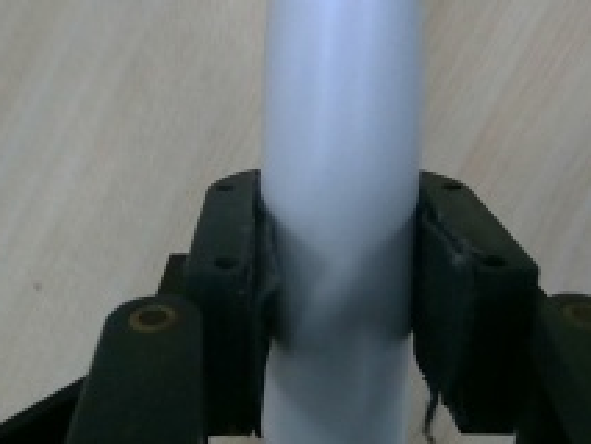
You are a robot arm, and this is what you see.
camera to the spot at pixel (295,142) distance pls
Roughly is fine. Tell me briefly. Roughly 8 cm.
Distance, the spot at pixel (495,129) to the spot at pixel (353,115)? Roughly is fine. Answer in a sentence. They're about 7 cm apart.
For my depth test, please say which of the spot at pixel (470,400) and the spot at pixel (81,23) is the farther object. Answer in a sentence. The spot at pixel (81,23) is further away.
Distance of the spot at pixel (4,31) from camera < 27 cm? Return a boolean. True
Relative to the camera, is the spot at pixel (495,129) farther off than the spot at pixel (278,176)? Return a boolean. True
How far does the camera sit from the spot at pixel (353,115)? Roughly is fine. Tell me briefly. Looks like 8 cm.
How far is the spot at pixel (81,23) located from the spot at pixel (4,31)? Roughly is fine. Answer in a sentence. My estimate is 2 cm.
